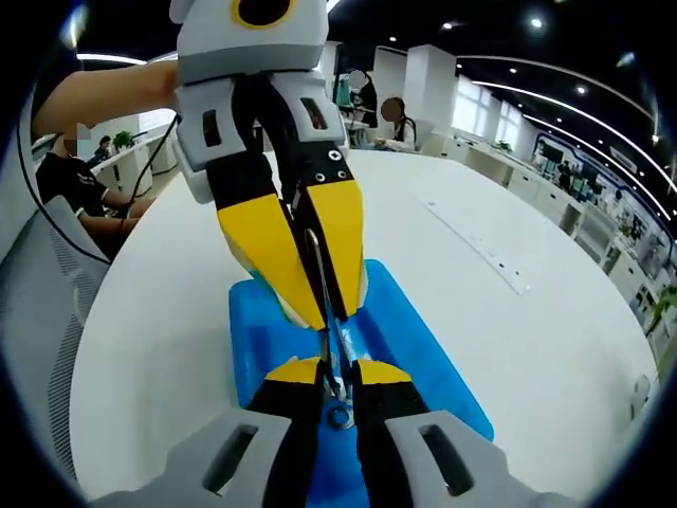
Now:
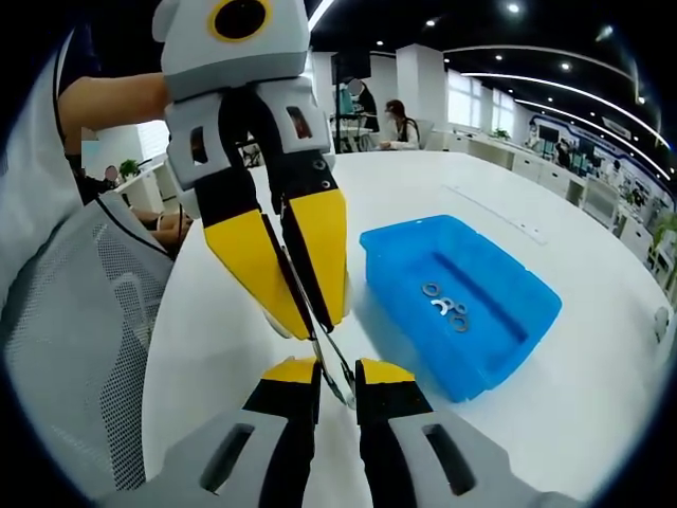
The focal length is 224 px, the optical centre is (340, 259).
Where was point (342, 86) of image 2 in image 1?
[342, 76]
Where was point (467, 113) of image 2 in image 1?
[471, 121]
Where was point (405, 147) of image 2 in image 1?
[400, 147]
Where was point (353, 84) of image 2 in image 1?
[355, 76]
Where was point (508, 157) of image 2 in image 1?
[506, 171]
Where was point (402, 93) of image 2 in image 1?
[407, 92]
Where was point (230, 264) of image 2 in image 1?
moved
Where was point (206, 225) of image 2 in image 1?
moved
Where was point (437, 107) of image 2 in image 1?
[441, 110]
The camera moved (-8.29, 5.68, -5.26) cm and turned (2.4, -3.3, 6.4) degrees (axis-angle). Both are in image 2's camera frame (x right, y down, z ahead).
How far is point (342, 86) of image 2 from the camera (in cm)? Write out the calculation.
Same point in image 1: (342, 76)
Lens distortion: too large to triangulate
Estimated depth ~ 156.8 cm
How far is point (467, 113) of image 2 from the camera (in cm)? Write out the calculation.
Same point in image 1: (471, 121)
Lens distortion: too large to triangulate
Estimated depth ~ 385.1 cm
